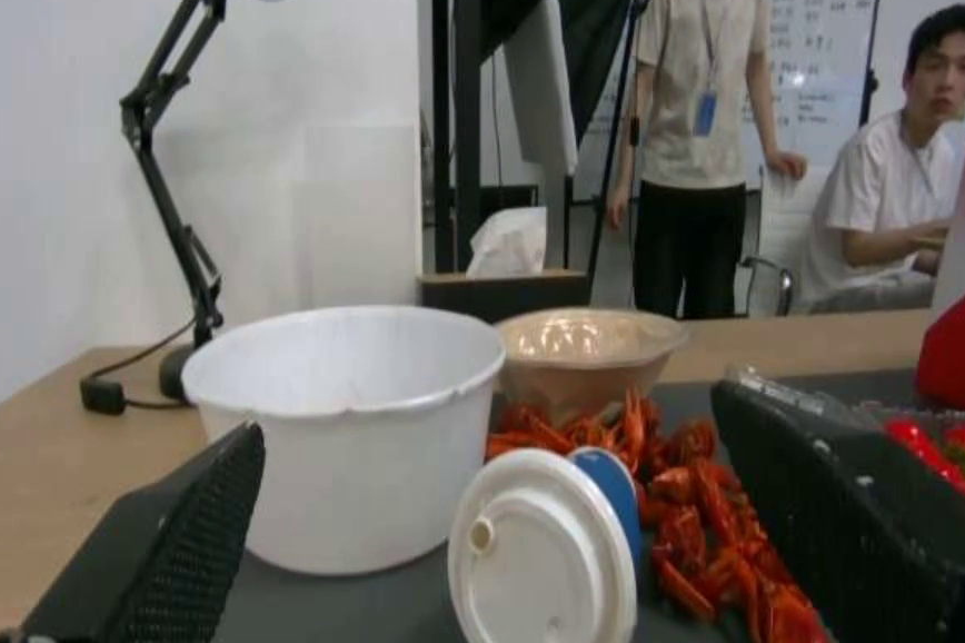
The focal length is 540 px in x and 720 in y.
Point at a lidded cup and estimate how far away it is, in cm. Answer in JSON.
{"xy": [551, 573], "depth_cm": 22.7}
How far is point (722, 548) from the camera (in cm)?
31.3
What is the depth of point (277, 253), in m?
0.793
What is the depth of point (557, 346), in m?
0.570
